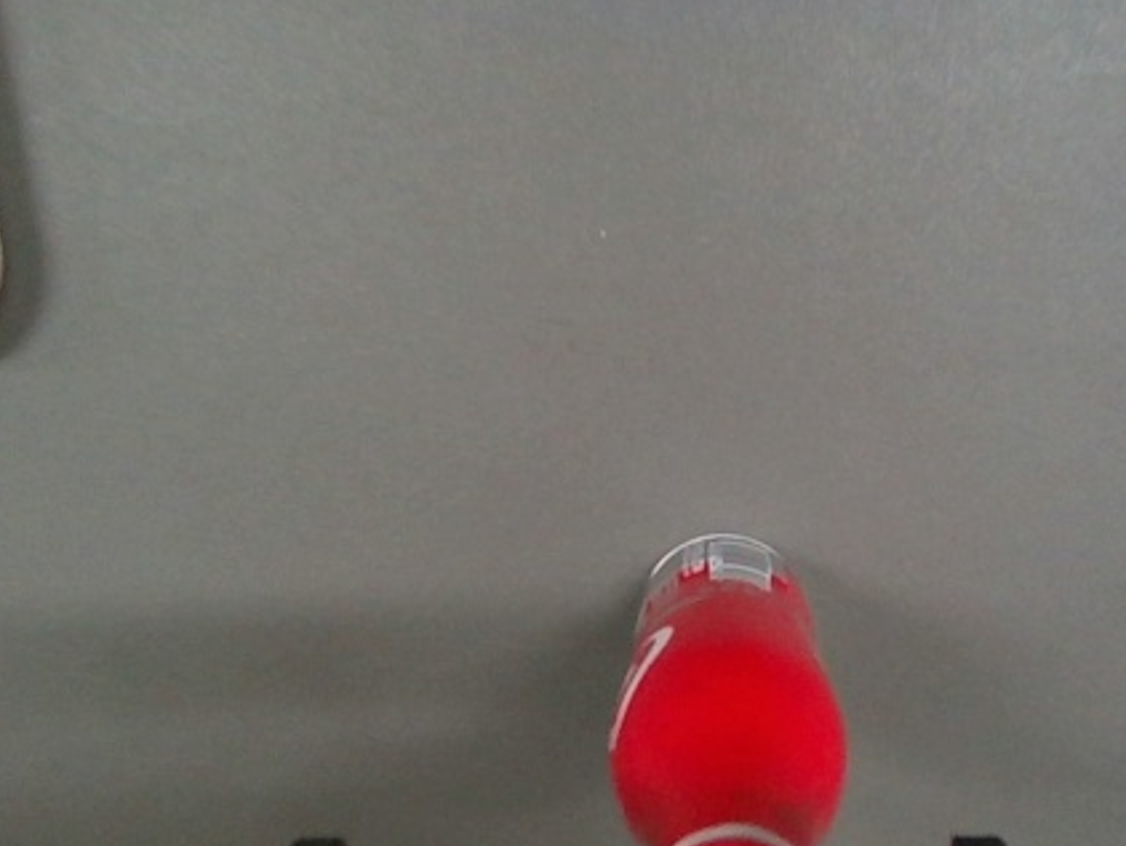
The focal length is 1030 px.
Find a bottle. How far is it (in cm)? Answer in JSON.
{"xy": [729, 729], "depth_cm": 19.6}
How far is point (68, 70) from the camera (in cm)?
29.0
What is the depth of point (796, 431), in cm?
31.1
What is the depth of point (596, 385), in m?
0.308
